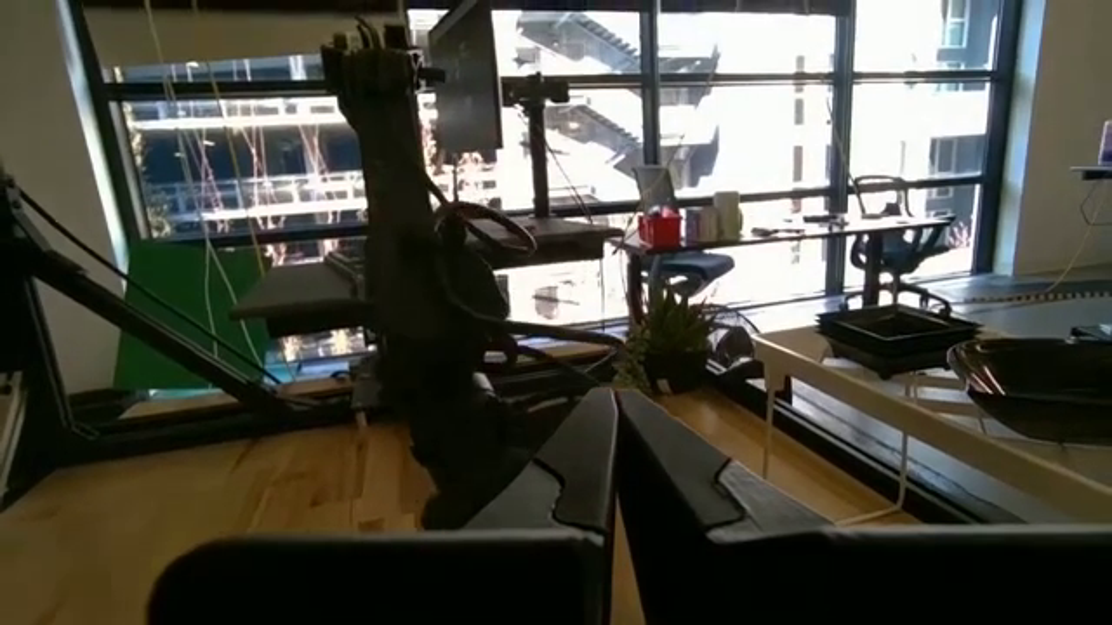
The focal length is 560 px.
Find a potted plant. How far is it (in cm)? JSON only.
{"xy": [662, 365], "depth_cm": 67.3}
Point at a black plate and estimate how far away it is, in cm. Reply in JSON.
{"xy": [1036, 379], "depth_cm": 22.9}
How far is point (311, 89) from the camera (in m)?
3.094
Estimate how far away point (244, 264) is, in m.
2.976
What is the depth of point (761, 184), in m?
3.725
